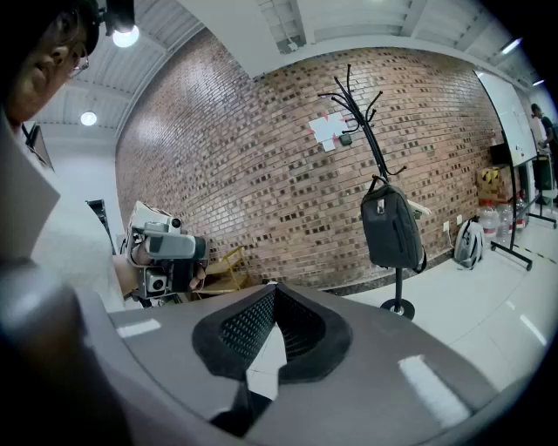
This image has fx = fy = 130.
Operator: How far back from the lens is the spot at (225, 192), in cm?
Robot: 134.3 cm
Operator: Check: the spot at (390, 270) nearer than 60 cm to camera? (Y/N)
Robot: N
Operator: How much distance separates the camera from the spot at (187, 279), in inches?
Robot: 5.8 in
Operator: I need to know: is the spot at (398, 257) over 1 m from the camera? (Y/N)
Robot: N
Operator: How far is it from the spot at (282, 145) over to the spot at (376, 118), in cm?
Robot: 88.4 cm
